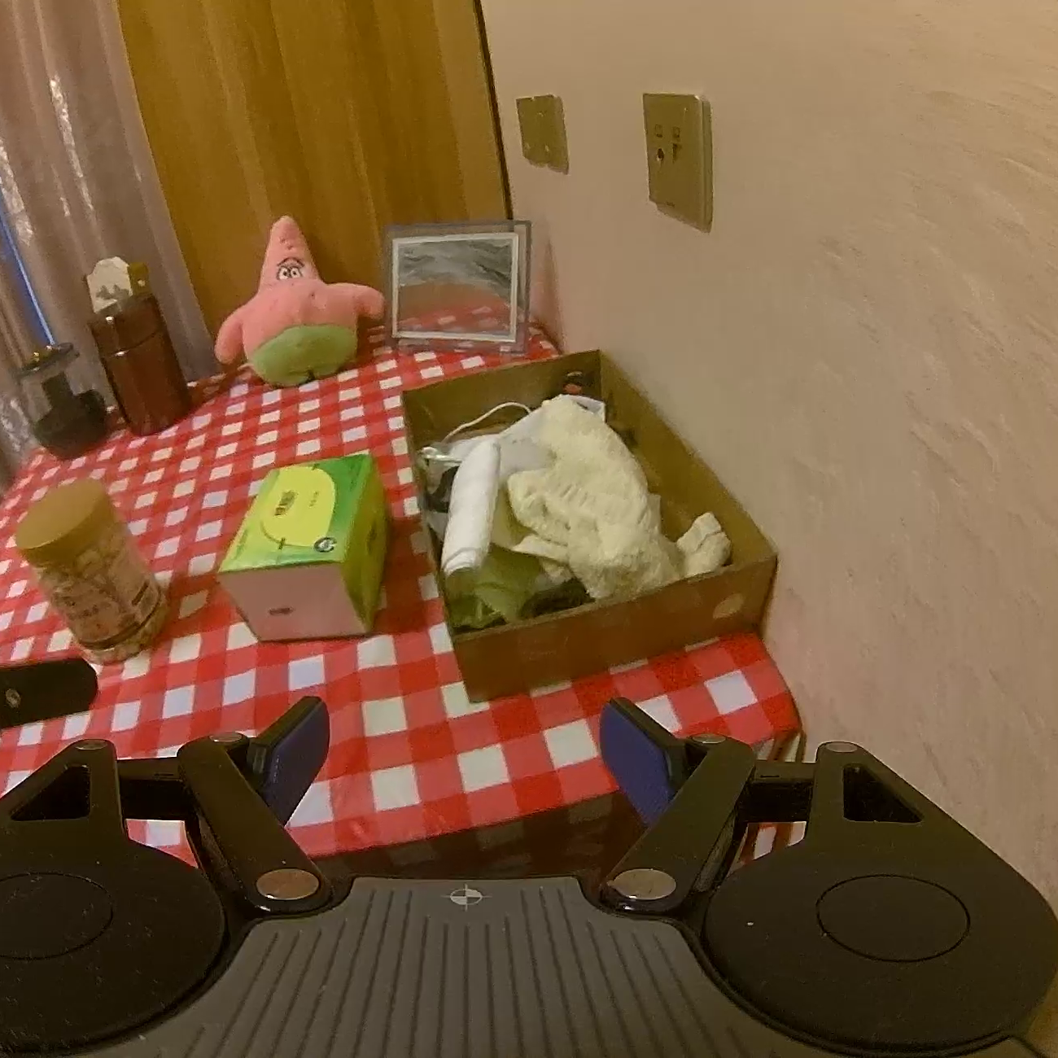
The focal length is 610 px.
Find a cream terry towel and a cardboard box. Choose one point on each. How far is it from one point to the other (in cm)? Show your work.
Cream terry towel: pixel (586, 512), depth ≈ 41.3 cm
Cardboard box: pixel (301, 570), depth ≈ 40.3 cm
Difference in the image plane ≈ 19.8 cm
Depth difference = 41.3 − 40.3 = 1.0 cm
Distance = √(difference in the image plane² + depth difference²) = √(19.8² + 1.0²) = 19.8 cm
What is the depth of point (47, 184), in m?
1.211
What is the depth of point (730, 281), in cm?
32.5
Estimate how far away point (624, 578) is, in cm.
39.1
